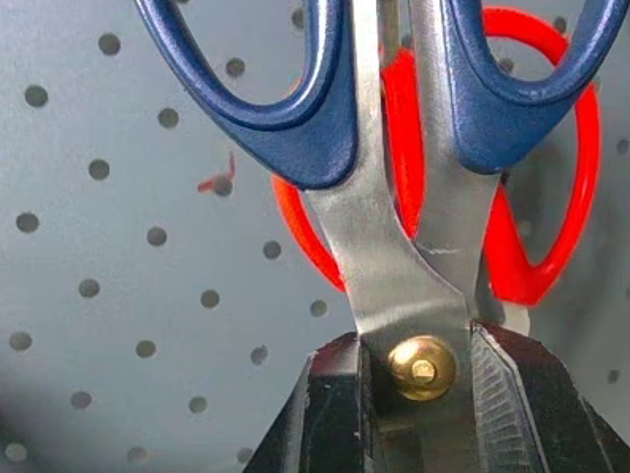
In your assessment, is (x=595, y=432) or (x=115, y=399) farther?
(x=115, y=399)

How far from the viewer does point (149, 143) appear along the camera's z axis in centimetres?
19.5

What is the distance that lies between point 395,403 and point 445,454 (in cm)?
1.3

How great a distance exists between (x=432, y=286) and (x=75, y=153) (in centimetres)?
13.5

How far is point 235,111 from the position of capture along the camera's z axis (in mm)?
83

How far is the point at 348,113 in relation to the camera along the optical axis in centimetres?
8.5

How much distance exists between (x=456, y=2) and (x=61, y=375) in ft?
0.55

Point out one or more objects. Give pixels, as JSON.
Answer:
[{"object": "blue-handled scissors", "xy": [397, 100]}]

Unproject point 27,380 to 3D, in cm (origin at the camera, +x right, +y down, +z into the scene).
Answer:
(-8.9, 4.5, 19.7)

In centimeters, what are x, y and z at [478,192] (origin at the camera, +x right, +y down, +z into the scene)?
(2.4, -0.6, 9.2)

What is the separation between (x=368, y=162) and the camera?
89 mm

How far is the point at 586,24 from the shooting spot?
0.285 ft

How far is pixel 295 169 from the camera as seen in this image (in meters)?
0.09

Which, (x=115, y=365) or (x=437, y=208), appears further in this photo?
(x=115, y=365)

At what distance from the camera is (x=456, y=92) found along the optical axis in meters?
0.09

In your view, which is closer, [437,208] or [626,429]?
[437,208]

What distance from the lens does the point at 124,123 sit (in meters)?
0.19

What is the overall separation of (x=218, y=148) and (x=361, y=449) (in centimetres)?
14.5
